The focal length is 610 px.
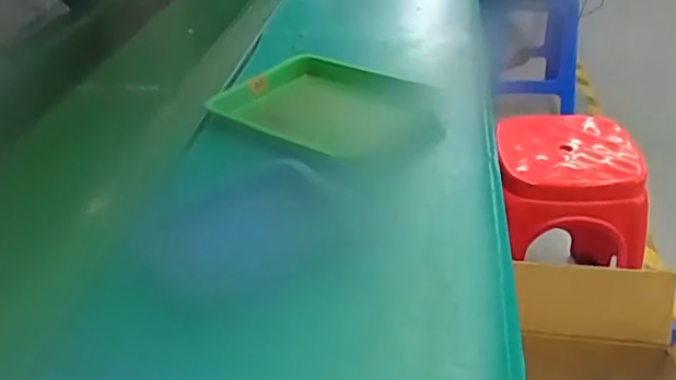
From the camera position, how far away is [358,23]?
909mm

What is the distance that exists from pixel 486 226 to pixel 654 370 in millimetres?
780

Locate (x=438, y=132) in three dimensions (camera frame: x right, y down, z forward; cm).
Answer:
(9.9, -5.7, 60.2)

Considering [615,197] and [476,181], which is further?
[615,197]

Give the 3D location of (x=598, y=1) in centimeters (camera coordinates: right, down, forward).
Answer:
(103.1, -74.6, 240.8)

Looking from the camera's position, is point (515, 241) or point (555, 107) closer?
point (515, 241)

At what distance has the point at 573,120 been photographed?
1279mm

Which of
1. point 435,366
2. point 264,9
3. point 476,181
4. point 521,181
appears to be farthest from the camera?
point 521,181

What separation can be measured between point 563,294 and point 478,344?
74.4cm

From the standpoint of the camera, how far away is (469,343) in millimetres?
387

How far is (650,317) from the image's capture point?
104.1 cm

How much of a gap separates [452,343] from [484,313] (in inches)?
1.59

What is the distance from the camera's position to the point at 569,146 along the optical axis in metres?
1.180

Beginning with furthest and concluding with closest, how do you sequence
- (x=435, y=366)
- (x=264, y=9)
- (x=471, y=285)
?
(x=264, y=9)
(x=471, y=285)
(x=435, y=366)

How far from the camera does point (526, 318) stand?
108.8 cm

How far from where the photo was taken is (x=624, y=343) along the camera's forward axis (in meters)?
1.063

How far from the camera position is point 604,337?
1.069 metres

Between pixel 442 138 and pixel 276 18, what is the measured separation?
0.377 m

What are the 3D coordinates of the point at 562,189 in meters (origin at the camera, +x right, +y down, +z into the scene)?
(0.403, -0.001, 1.092)

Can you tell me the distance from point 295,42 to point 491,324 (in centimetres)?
55.7

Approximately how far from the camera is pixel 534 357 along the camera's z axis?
1105 millimetres

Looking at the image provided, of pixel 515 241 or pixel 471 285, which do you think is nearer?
pixel 471 285

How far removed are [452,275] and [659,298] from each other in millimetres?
757
